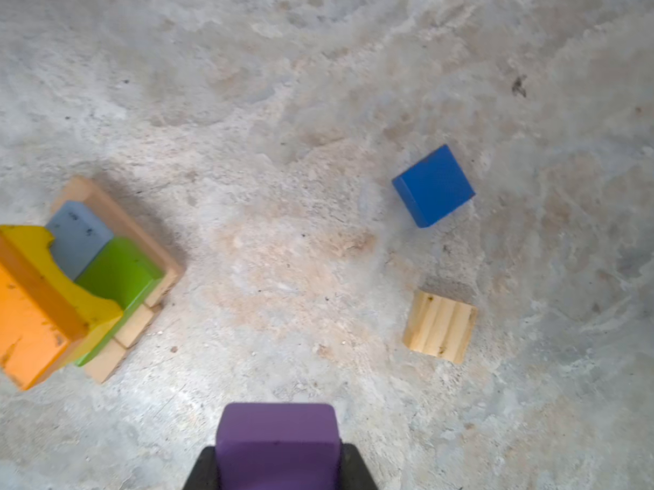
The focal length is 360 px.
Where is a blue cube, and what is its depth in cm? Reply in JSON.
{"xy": [434, 187], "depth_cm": 18.8}
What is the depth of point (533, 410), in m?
0.21
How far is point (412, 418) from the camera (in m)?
0.21
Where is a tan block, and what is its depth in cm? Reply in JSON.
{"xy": [440, 327], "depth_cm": 19.3}
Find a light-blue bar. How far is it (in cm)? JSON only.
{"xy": [78, 239], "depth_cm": 18.2}
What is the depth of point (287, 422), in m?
0.09
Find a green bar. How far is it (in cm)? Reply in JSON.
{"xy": [117, 275], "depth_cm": 18.2}
